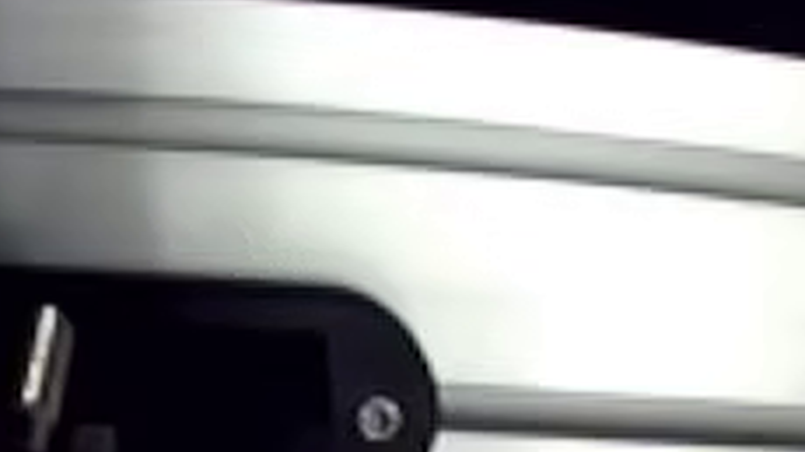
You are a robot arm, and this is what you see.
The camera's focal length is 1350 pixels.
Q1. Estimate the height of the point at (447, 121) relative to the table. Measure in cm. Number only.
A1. 0.0

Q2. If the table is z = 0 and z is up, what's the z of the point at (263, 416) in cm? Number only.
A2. 1.7

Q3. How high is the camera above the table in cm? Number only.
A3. 24.4

